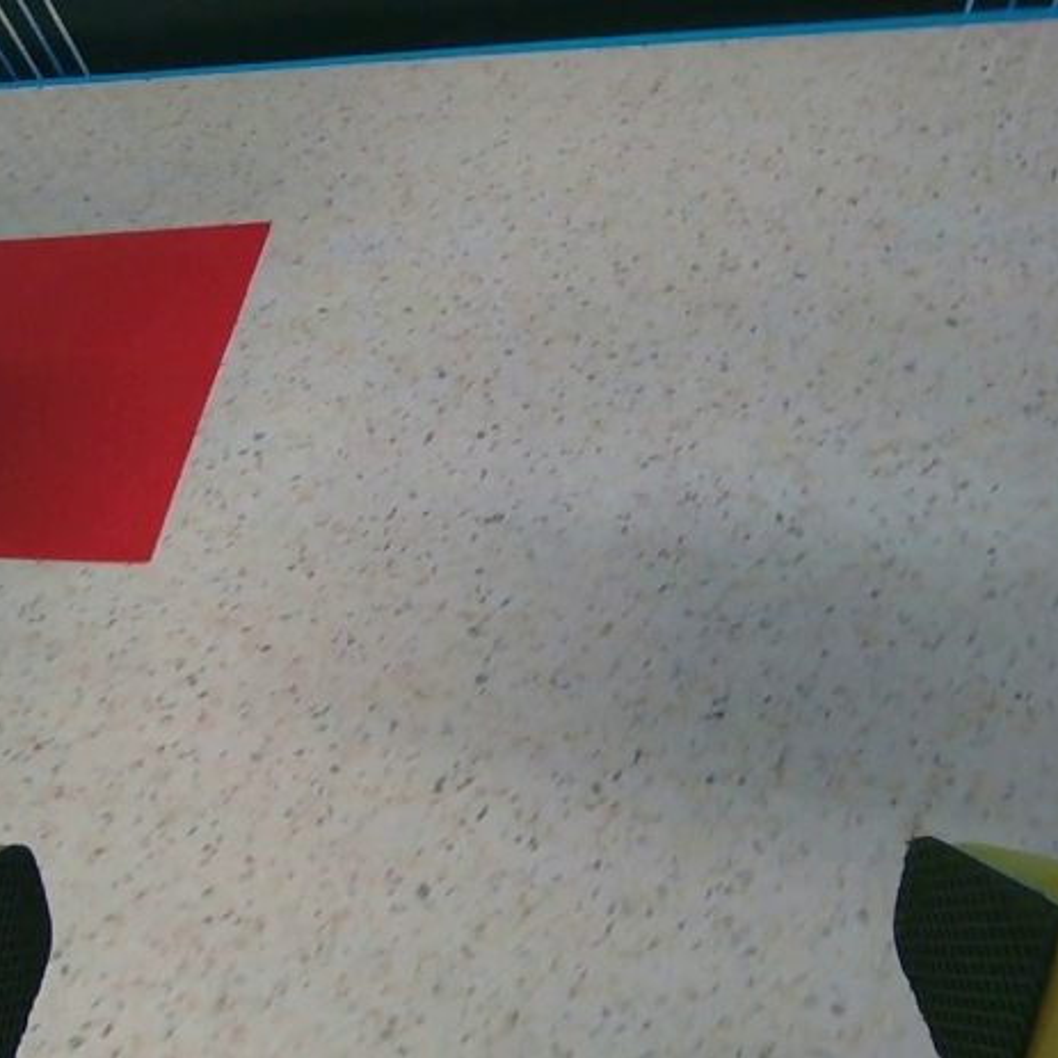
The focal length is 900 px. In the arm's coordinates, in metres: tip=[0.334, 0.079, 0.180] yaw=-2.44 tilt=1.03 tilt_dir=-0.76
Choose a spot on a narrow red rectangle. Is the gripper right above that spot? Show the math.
Narrow red rectangle: pixel (28, 412)
Where the gripper would land: (595, 1023)
Gap right in the image ≈ -0.231 m
Gap up in the image ≈ 0.247 m
Image right, in the arm's axes = (cos(yaw), sin(yaw)) = (cos(-2.44), sin(-2.44)) = (-0.764, -0.645)
Image up, in the arm's axes = (-sin(yaw), cos(yaw)) = (0.645, -0.764)
Move = gap right × image right + gap up × image up = -0.231 × (-0.764, -0.645) + 0.247 × (0.645, -0.764) = (0.336, -0.040) m
New position = tip + move = (0.334, 0.079) + (0.336, -0.040) = (0.670, 0.039) m
Length of the move = √(0.336² + (-0.040)²) = 0.338 m
Lined up (within 0.02 m)? 0.338 ≥ 0.02, so no
